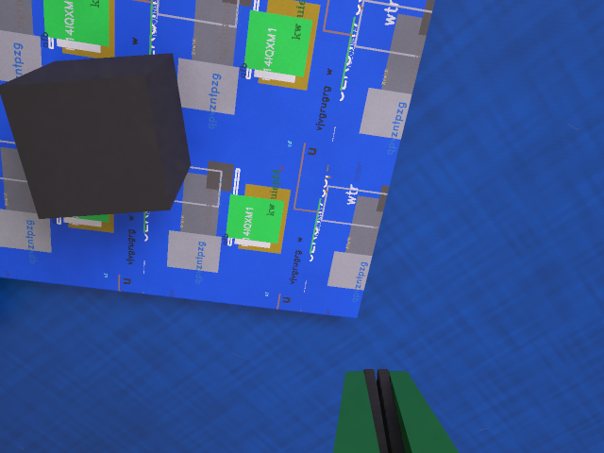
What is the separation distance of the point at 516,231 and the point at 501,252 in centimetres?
1.1

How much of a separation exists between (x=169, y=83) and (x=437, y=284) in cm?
13.9

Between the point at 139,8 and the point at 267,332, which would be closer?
the point at 139,8

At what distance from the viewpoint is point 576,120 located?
20.4 cm

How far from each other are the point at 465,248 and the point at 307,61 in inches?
4.10

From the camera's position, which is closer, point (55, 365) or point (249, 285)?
point (249, 285)

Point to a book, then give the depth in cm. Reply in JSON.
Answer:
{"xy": [254, 142], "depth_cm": 19.3}

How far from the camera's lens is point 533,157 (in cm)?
21.0

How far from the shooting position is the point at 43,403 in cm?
25.9

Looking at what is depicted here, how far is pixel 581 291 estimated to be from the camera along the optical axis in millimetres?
239

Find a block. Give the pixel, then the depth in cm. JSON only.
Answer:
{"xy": [99, 135], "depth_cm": 15.0}

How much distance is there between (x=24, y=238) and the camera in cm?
20.7

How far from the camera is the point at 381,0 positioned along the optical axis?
173mm

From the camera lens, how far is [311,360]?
252 millimetres

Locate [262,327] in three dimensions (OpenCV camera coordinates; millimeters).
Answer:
(-18, 45, 243)

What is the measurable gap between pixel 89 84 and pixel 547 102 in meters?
0.16

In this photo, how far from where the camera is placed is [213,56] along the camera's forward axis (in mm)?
180

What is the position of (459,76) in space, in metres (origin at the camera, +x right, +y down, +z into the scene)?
(0.057, -0.054, 0.196)

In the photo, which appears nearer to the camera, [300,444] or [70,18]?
[70,18]
